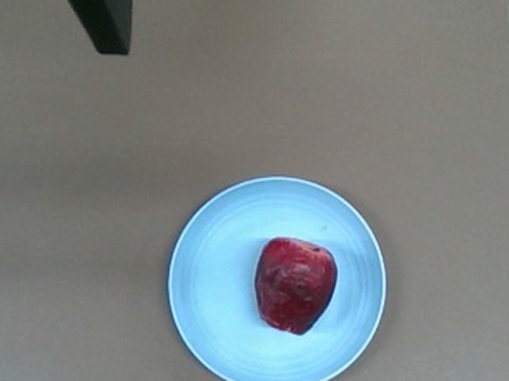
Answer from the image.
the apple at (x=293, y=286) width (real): 6.4 cm.
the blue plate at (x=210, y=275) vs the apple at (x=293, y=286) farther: The blue plate.
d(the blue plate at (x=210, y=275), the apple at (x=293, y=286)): 11.3 cm.
